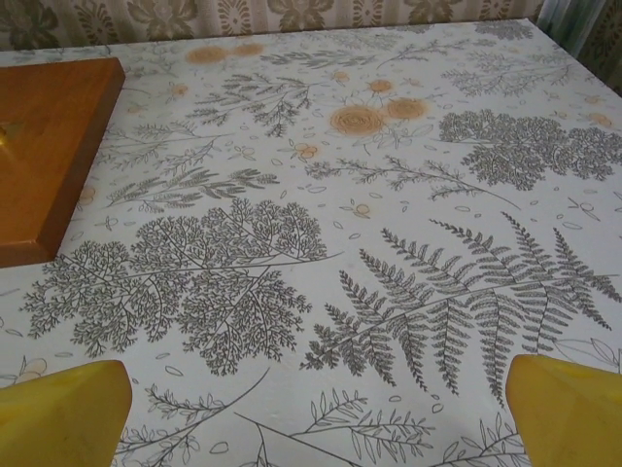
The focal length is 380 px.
> do i go right to grab the orange-brown board seen at (56, 106)? Answer in JSON.
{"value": false}
> To center the gripper's aim on the orange-brown board seen at (56, 106), which vertical direction in the camera picture? Answer in JSON.
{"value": "up"}
> How far in front of the end effector tip, along its axis, is the orange-brown board seen at (56, 106)? Answer in cm. Roughly is fine. Answer in JSON.
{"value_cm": 22}
